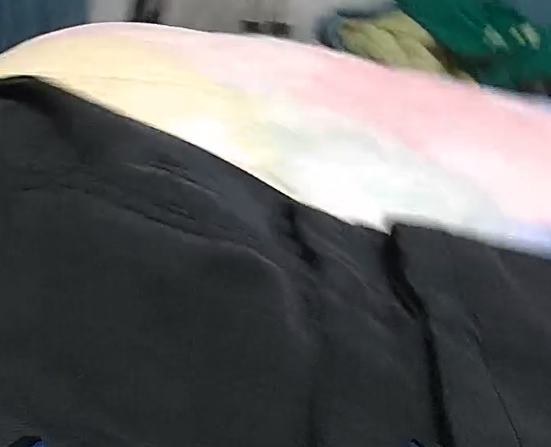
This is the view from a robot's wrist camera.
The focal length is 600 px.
**Question:** Along the viewing direction, how far away is the spot at pixel 315,32?
**Answer:** About 1.74 m.

**Question:** Along the viewing direction, how far away is the spot at pixel 541,68?
**Answer:** About 1.45 m.

**Question:** Along the viewing direction, how far away is the spot at pixel 503,74?
**Answer:** About 1.54 m.

